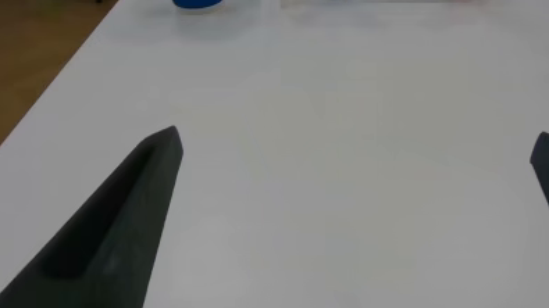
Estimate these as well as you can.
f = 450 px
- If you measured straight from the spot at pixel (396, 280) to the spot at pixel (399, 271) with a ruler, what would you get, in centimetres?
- Roughly 0.7 cm.
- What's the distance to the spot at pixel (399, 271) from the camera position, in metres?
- Roughly 0.248 m.
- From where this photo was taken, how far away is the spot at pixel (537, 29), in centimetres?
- Roughly 43.8 cm.
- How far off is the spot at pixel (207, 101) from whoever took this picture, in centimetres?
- Roughly 38.6 cm.
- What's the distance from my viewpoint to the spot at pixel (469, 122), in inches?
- Roughly 13.4 in.
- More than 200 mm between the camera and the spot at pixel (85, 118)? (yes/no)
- Yes.
